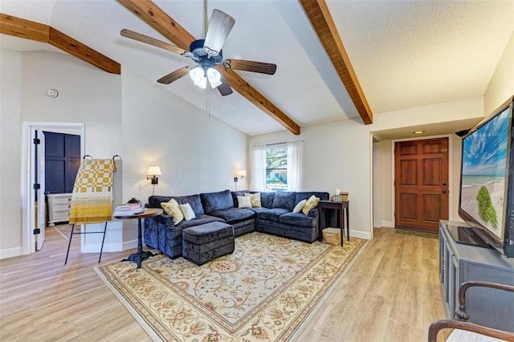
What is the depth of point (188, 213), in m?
3.633
